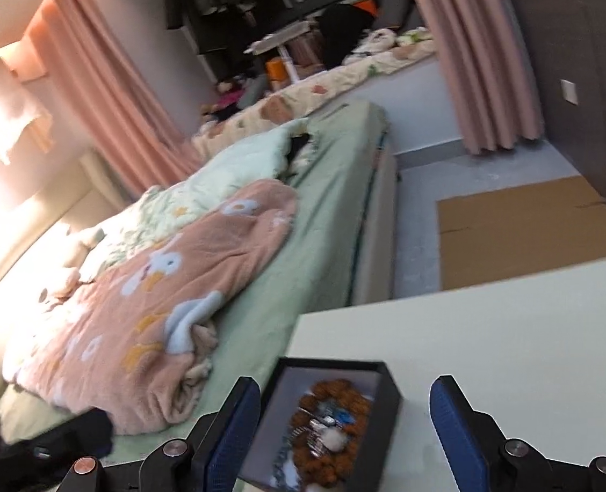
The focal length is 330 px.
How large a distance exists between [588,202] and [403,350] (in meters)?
1.120

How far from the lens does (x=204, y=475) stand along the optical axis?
6.4 centimetres

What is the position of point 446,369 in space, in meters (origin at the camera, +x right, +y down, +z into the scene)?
(0.124, 0.106, 0.253)

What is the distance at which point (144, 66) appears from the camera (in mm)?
1796

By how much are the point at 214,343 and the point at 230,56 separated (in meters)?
2.105

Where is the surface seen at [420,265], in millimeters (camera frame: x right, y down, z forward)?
(390, 60, 1052)

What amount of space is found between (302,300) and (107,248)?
1.132 m

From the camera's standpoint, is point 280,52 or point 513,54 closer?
point 513,54

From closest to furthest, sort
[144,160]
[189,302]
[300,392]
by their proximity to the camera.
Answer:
[300,392] < [189,302] < [144,160]

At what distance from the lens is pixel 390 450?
8.50 inches

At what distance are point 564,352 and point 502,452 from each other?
8.70 inches

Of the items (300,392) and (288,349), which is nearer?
(300,392)

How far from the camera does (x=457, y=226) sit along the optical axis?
1124 millimetres

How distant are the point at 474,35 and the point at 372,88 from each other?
58.4cm

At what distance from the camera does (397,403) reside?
0.232 metres

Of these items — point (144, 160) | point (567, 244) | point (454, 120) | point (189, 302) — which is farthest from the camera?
point (144, 160)

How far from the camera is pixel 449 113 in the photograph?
58.28 inches

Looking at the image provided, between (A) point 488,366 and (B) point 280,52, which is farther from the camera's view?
(B) point 280,52

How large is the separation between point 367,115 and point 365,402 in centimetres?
122.4

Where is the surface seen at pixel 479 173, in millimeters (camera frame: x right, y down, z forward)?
(800, -368, 1362)

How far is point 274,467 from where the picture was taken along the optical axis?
0.801ft

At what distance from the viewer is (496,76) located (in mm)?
1153

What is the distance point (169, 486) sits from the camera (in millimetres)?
56
